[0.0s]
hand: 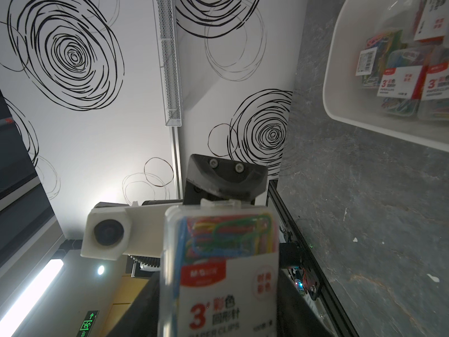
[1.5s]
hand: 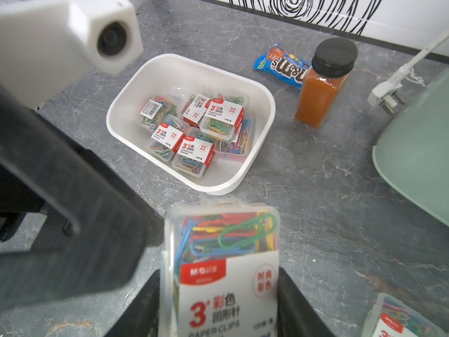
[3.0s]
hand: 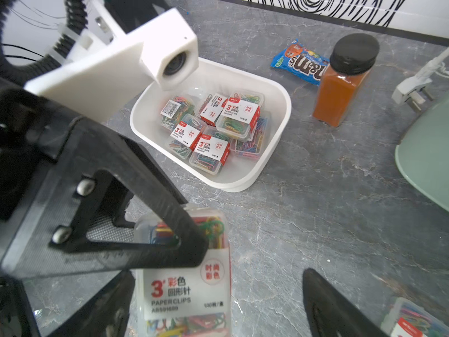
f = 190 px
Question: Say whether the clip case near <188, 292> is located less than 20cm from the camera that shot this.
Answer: yes

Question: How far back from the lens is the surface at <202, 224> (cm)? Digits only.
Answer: 10.2

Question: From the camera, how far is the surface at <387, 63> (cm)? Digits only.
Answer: 30.4

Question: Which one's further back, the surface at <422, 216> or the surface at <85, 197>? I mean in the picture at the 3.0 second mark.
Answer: surface at <422, 216>

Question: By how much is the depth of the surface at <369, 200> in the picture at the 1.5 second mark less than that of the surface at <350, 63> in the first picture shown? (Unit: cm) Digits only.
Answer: 5.7

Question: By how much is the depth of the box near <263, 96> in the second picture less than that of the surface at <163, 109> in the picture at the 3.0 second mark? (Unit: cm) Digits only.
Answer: 9.3

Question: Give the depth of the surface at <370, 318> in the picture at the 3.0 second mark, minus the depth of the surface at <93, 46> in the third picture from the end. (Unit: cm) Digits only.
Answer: -35.0

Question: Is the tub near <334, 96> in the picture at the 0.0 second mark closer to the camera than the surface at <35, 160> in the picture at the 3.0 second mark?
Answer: no

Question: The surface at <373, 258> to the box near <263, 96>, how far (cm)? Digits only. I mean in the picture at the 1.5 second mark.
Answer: 22.9

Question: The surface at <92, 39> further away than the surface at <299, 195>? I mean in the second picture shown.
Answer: no

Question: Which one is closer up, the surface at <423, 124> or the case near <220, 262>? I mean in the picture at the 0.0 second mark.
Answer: case near <220, 262>

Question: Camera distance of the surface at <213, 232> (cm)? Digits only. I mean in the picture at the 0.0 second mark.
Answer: 7.3

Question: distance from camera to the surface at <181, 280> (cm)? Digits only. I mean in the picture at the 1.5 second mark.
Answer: 6.4

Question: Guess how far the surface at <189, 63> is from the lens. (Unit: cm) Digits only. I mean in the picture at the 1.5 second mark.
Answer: 30.7

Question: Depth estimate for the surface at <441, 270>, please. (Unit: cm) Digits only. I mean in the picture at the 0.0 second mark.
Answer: 22.1

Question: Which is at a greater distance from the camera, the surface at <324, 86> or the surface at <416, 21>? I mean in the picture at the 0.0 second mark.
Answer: surface at <324, 86>

